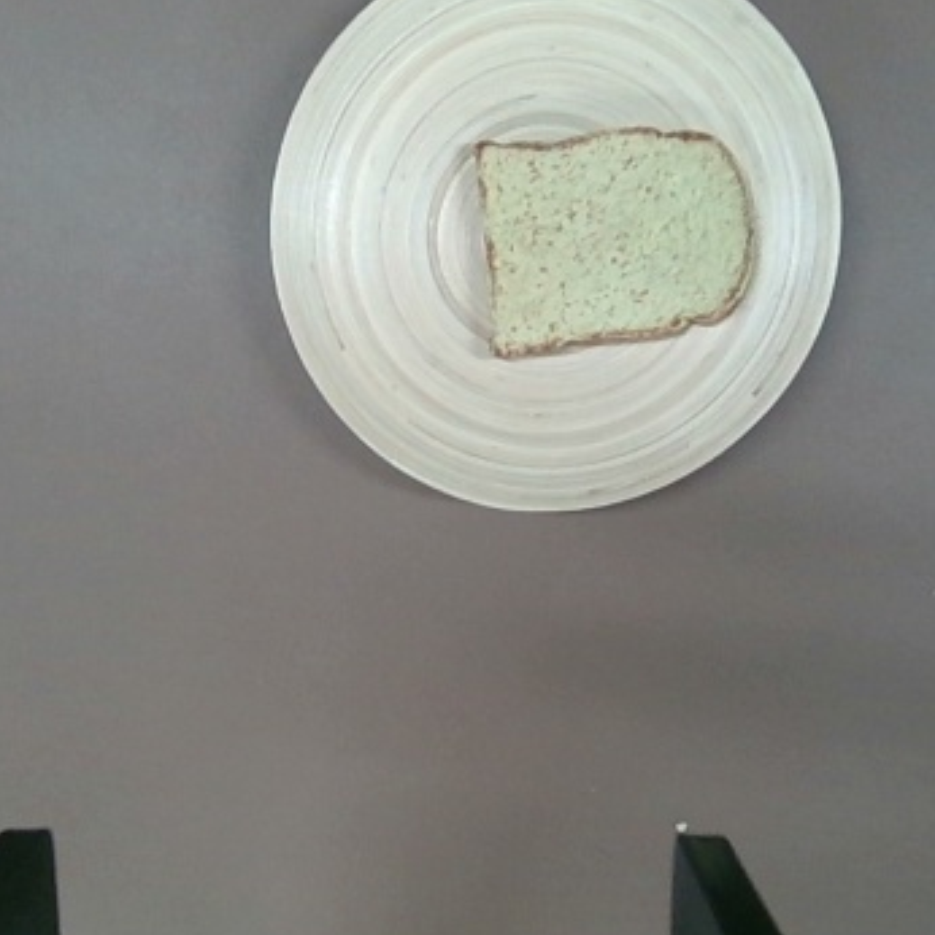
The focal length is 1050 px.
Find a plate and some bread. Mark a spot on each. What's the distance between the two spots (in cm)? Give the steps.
Plate: pixel (539, 36), depth ≈ 56.2 cm
Bread: pixel (622, 231), depth ≈ 56.7 cm
Difference in the image plane ≈ 11.4 cm
Depth difference = 56.7 − 56.2 = 0.5 cm
Straight-line distance = √(difference in the image plane² + depth difference²) = √(11.4² + 0.5²) = 11.4 cm
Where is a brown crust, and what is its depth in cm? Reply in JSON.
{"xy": [687, 136], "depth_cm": 55.4}
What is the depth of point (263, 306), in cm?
61.3
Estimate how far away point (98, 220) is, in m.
0.605
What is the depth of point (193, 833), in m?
0.662
